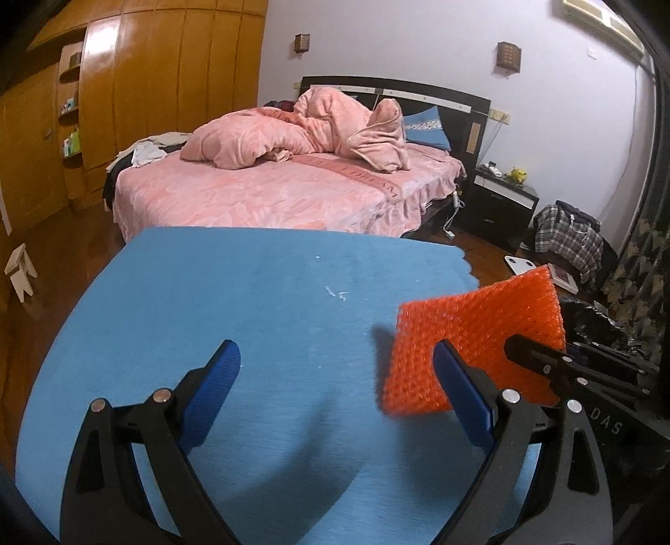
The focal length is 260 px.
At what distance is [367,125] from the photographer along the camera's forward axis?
99.4 centimetres

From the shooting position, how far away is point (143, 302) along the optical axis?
0.828 feet

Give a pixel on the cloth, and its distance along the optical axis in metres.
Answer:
[251, 315], 0.264 metres

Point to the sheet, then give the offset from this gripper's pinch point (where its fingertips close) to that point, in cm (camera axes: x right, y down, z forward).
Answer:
(473, 336), offset (10.3, 1.1, 4.0)

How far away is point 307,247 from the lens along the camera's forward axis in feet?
1.230

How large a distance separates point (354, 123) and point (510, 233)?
1.291 meters

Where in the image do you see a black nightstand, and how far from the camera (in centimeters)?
(503,201), 142.8 centimeters

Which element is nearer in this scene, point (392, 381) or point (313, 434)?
point (313, 434)

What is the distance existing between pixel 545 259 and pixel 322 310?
6.478 feet

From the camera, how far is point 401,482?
142 mm

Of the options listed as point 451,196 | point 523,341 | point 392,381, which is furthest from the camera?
point 451,196

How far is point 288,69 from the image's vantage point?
2.301 m

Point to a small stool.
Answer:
(19, 273)

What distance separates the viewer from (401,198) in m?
0.914

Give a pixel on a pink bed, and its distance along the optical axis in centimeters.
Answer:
(293, 189), 70.9 centimeters

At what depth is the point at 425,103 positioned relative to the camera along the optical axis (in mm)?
1685

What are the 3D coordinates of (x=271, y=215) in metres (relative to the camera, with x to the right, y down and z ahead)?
(-0.150, -0.137, 0.565)

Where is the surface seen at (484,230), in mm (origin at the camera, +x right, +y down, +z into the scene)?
(1050, -317, 1608)

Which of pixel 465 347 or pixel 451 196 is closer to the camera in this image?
pixel 465 347

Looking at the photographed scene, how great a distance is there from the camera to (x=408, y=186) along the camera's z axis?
0.964 meters

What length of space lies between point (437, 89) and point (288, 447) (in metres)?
2.333

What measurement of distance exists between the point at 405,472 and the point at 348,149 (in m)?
1.113
